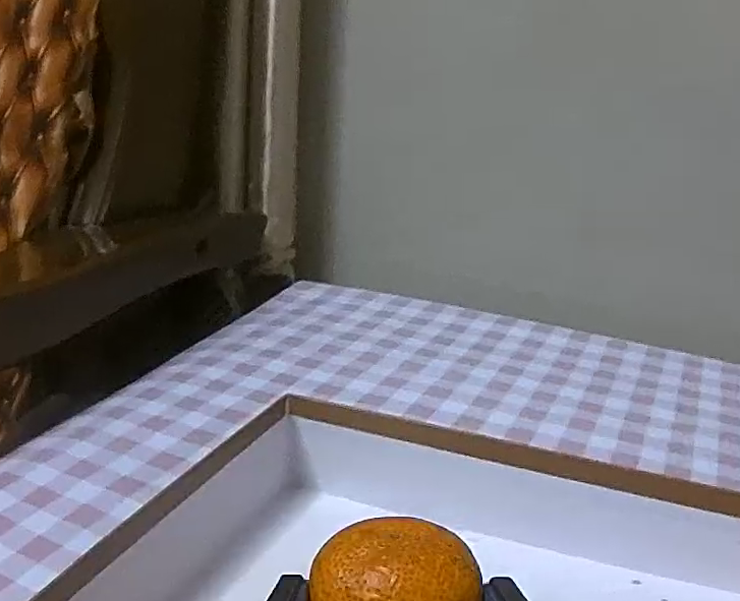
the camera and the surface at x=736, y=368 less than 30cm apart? no
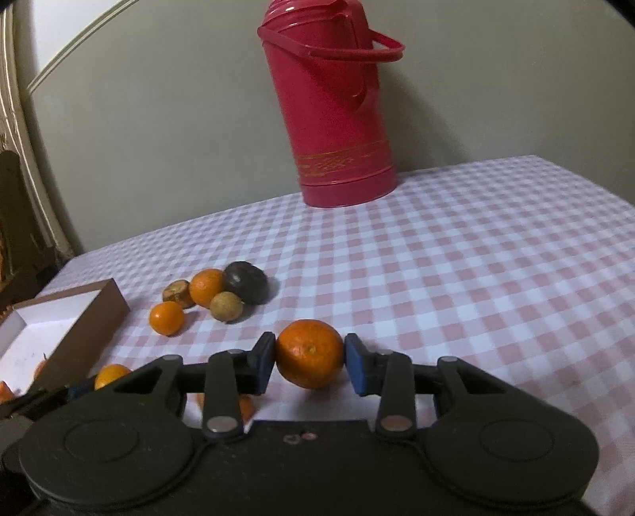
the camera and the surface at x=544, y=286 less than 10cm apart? no
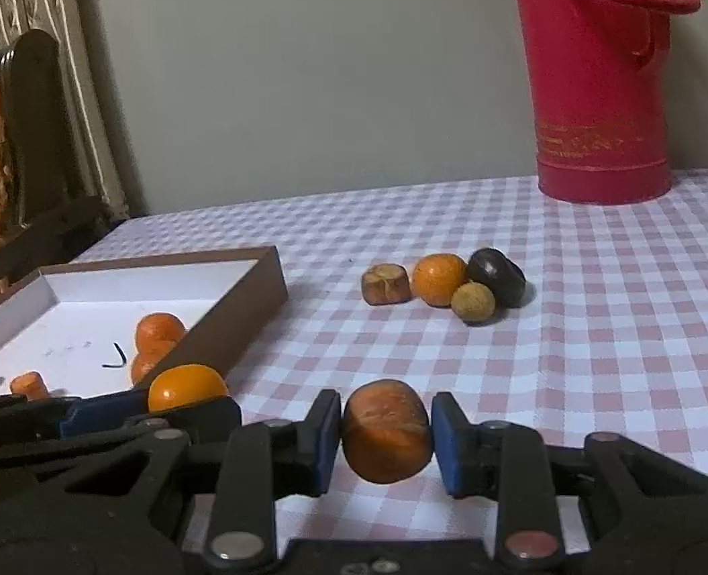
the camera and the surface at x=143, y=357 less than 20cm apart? no
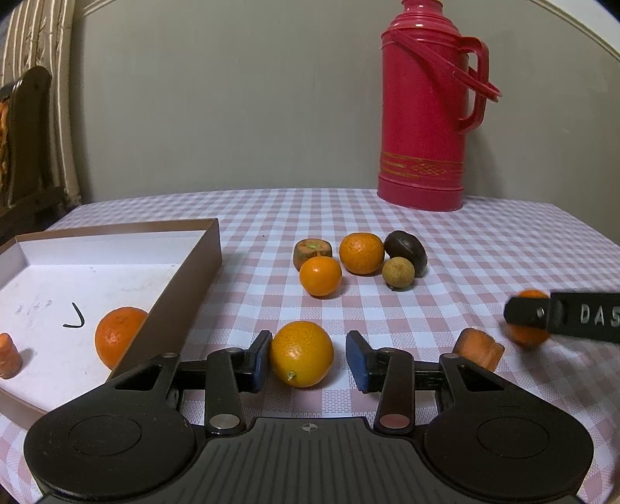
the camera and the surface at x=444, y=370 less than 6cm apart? no
